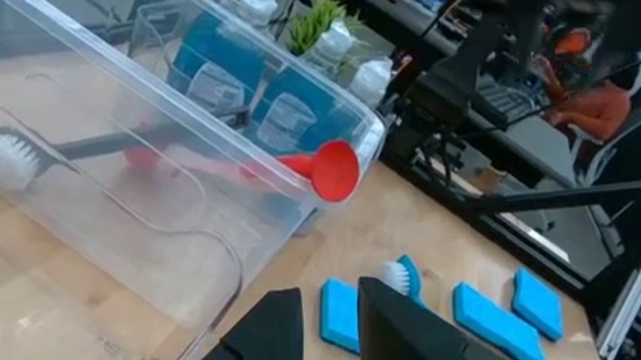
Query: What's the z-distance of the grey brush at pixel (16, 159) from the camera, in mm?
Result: 299
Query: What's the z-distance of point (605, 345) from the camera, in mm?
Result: 664
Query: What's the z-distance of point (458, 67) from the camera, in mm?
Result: 726
